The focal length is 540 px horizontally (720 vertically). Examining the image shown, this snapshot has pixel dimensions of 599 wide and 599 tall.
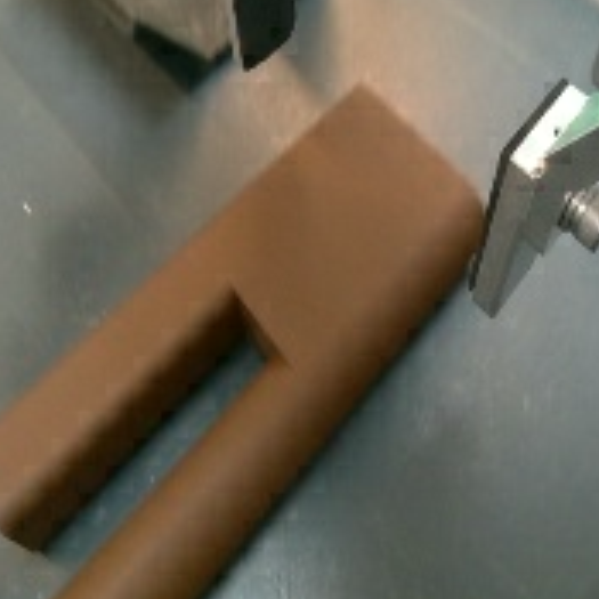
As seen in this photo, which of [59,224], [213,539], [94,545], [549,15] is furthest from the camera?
[549,15]

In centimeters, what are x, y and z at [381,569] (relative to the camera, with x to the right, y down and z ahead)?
(2.3, 5.7, 15.2)

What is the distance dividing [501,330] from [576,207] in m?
0.08

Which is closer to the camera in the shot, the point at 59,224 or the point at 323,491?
the point at 323,491

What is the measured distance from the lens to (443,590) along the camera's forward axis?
149 mm

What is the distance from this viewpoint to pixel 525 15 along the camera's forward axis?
235mm

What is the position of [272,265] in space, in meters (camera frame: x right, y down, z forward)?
(-0.008, -0.008, 0.164)

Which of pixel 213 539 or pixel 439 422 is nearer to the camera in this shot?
pixel 213 539

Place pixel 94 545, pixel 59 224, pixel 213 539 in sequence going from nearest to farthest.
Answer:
pixel 213 539 → pixel 94 545 → pixel 59 224

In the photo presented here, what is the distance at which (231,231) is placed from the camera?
170 mm

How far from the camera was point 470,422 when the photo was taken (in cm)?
16.6

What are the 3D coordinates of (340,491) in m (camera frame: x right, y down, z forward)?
(0.012, 0.042, 0.161)

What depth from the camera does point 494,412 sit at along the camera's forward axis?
166 millimetres

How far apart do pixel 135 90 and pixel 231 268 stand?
10.2 cm

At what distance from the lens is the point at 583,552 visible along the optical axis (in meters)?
0.15

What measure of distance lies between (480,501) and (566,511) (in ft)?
0.08

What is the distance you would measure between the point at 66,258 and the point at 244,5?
99 millimetres

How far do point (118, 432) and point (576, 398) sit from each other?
0.458 feet

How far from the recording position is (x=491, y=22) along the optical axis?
0.769ft

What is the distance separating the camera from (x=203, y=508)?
140mm

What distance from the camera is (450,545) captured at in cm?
15.3

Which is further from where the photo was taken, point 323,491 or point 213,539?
point 323,491

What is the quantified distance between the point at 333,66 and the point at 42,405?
150 mm
